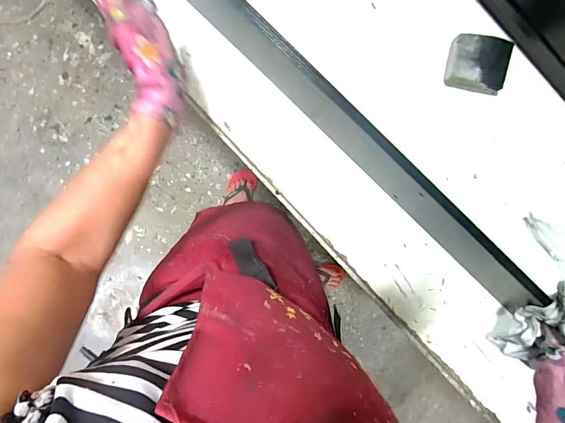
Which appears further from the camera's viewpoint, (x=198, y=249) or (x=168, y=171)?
(x=168, y=171)

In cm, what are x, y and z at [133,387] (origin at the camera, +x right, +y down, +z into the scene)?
(-7.5, 8.9, 17.2)

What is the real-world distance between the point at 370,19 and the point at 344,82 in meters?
0.080

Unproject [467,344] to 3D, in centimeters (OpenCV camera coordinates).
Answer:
(25.9, 18.6, 48.4)

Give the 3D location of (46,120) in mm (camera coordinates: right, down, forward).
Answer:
(-892, -343, 1283)

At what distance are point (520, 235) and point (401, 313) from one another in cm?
19.1

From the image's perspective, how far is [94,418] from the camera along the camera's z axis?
149 mm

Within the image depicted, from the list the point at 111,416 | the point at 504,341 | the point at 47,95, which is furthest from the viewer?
the point at 47,95

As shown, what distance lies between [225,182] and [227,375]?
1156 mm

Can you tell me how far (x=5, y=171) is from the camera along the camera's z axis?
1323 mm

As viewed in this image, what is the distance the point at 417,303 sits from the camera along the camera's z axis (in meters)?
0.474

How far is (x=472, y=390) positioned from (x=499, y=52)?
451 mm

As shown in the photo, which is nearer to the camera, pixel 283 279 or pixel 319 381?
pixel 319 381

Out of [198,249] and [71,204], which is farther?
[198,249]

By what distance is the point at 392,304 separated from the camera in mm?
475

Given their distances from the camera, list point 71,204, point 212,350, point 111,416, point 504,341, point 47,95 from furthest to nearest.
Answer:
point 47,95 → point 504,341 → point 71,204 → point 212,350 → point 111,416

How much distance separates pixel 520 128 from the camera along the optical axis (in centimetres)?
45.0

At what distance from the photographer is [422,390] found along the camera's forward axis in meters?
1.434

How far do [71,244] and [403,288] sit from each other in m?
0.401

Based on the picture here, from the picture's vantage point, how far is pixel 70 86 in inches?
49.95

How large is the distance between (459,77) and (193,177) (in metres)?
1.073

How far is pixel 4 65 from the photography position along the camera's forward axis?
49.92 inches

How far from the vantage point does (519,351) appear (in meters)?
0.423
